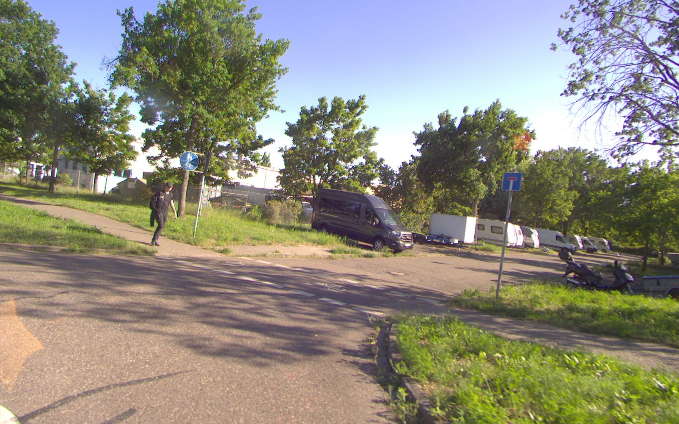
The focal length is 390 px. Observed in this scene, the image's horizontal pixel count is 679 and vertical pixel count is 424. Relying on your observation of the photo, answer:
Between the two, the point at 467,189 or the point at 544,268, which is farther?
the point at 467,189

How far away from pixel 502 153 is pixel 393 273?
20.0 meters

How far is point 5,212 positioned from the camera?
448 inches

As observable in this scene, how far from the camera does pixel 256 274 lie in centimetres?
877

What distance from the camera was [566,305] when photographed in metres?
9.55

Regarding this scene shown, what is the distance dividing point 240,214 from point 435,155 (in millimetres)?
18328

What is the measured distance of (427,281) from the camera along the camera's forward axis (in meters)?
11.8

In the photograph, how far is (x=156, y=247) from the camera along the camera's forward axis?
427 inches

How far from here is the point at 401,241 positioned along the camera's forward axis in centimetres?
1854

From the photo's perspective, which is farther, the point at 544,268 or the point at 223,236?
the point at 544,268

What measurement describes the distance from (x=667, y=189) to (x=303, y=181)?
21366 mm

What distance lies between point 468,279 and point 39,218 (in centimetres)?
1402

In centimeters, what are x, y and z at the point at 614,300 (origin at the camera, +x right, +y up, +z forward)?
(706, -220, 1011)

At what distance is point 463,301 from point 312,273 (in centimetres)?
373

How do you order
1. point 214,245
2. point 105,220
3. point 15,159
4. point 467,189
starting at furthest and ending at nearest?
1. point 15,159
2. point 467,189
3. point 105,220
4. point 214,245

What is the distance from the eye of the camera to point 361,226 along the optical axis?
19.6 meters

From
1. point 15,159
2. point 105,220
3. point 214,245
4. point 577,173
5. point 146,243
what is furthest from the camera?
point 577,173

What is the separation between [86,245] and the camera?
8911 millimetres

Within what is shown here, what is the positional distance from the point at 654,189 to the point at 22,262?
30.0 metres

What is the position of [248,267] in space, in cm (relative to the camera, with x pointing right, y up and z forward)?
(-233, -136, 975)

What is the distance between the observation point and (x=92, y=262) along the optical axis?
304 inches

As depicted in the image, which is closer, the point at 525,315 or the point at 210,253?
the point at 525,315

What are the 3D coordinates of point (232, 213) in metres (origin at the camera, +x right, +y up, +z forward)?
(-6.31, -0.11, 22.55)
